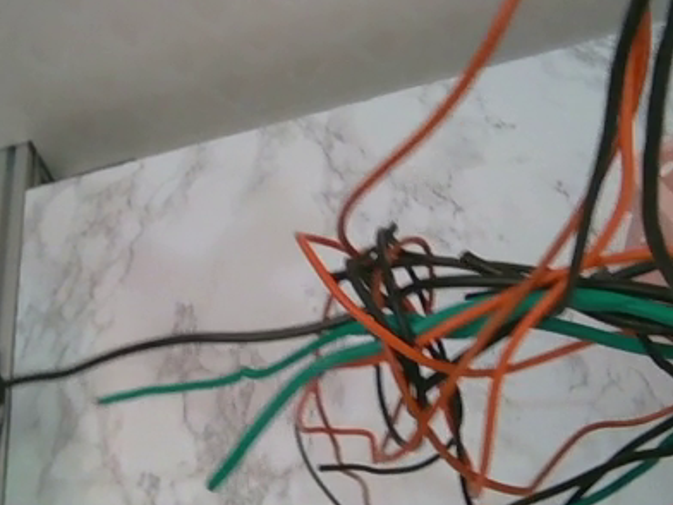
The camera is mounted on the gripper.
**Depth of the spot at pixel (x=112, y=134) from the viewer? Round it.**
23 inches

**the camera and the spot at pixel (x=507, y=263) less than 8.5 inches apart? Yes or no?**
no

**What's the distance from my viewpoint to the spot at pixel (x=284, y=474)? Round it.**
13 inches

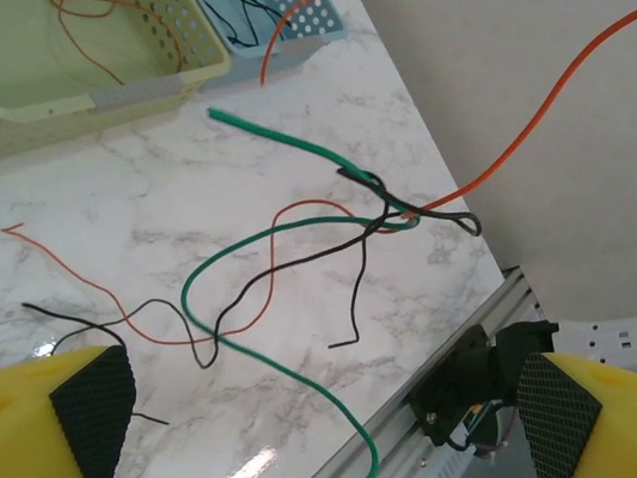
**Depth of the spot at pixel (x=60, y=69) from the viewer? Round it.**
16 inches

**the camera and the spot at pixel (x=310, y=286) less than 30 inches apart? Yes or no?**
yes

**What's the distance from my viewpoint to the spot at pixel (x=95, y=172)? Round it.**
15 inches

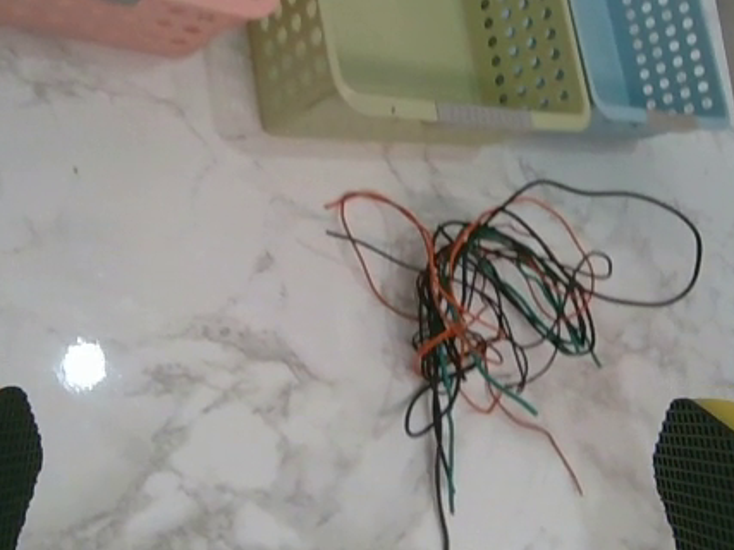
**Depth of the spot at pixel (x=368, y=272) from the viewer? Round it.**
16 inches

**the camera and the spot at pixel (x=31, y=215) less than 5 inches apart? Yes or no?**
no

**What's the distance from my viewpoint to the spot at pixel (x=406, y=61)? Round it.**
18 inches

